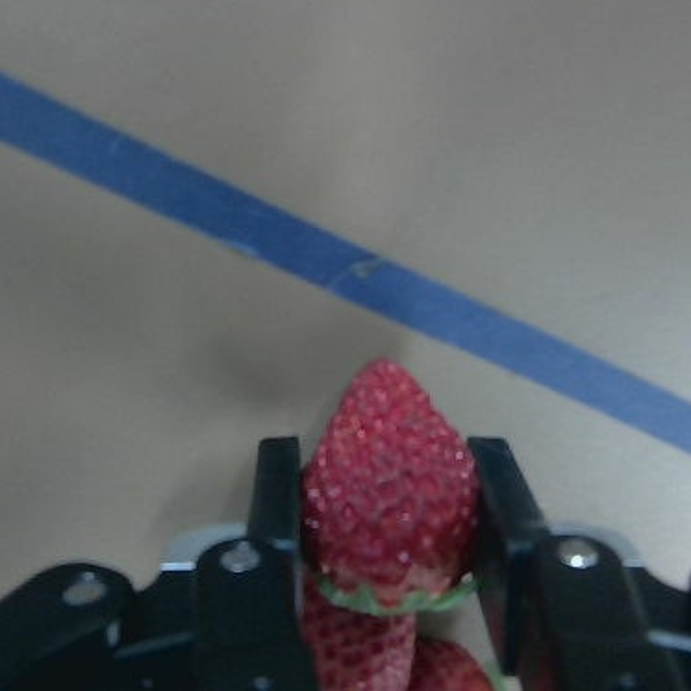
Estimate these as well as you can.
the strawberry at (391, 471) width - 1.1 in
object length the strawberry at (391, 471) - 1.6 in
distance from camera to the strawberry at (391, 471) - 5.3 in
